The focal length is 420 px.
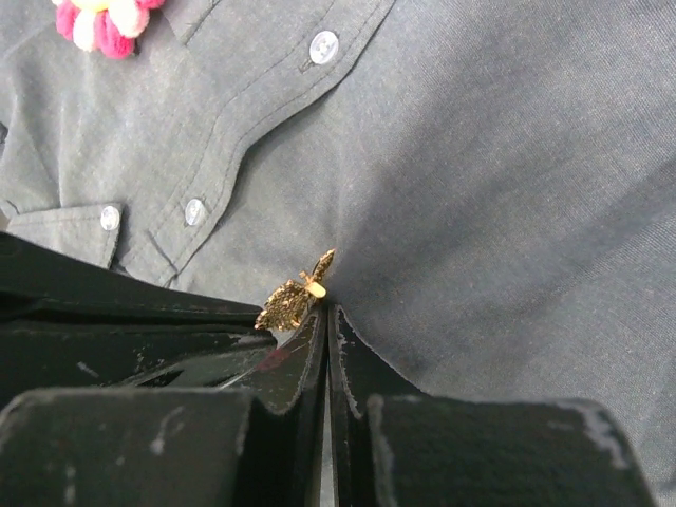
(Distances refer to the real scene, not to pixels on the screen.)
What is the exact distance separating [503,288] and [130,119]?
182 mm

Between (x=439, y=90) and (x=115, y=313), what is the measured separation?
113 mm

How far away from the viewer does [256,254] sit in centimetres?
16.7

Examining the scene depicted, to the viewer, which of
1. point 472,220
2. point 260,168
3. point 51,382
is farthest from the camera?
point 260,168

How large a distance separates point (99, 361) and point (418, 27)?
132mm

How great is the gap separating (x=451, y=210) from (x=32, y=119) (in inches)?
8.51

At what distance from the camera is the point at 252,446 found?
0.107ft

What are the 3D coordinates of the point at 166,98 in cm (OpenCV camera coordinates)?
(-7.8, -7.2, 18.6)

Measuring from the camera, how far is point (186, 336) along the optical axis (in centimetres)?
10.4

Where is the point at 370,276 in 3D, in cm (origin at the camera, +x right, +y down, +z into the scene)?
(1.1, 0.7, 14.5)

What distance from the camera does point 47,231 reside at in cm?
21.4

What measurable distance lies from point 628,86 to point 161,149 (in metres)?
0.177

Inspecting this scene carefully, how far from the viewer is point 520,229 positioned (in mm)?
123

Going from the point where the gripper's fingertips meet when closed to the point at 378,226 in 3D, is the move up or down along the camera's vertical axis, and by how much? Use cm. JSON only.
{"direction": "up", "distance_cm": 3.1}

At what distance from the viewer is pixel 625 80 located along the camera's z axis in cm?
10.9

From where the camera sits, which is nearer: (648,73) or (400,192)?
(648,73)

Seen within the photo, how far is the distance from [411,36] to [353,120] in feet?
0.107

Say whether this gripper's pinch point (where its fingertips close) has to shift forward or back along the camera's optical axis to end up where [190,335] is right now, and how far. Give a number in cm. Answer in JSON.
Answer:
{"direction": "back", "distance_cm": 4.3}

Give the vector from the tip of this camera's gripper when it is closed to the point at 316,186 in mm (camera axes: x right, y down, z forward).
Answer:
(-4, -46, 5)

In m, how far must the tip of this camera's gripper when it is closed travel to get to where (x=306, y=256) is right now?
0.023

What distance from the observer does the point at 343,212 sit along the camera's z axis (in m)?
0.149

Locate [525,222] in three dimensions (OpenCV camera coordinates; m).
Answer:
(0.056, -0.010, 0.122)

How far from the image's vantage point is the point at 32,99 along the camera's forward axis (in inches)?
8.22

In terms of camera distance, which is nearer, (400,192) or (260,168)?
(400,192)

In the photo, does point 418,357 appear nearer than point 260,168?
Yes

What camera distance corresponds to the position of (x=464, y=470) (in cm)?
3.0

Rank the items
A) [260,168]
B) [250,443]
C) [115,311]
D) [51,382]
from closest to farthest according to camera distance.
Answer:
1. [250,443]
2. [51,382]
3. [115,311]
4. [260,168]
